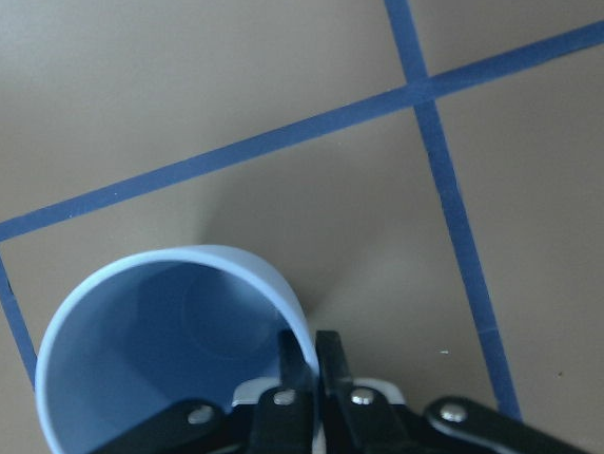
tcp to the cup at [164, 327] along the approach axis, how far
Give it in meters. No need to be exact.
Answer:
0.06
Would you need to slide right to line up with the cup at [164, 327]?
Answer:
nope
